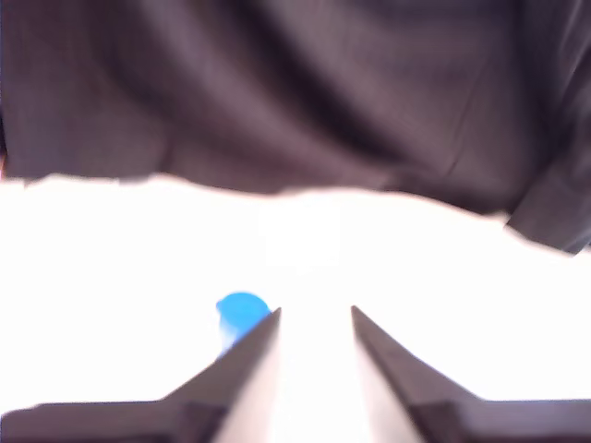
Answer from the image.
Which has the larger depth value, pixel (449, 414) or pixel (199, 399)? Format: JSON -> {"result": "pixel (199, 399)"}
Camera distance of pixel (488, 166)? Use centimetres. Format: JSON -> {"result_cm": 47.9}
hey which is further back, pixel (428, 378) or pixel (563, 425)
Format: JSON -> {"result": "pixel (428, 378)"}
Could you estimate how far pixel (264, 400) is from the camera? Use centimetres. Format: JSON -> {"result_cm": 10.0}
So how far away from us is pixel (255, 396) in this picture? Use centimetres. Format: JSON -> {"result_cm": 9.2}
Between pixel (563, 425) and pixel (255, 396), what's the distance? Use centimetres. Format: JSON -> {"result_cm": 6.0}
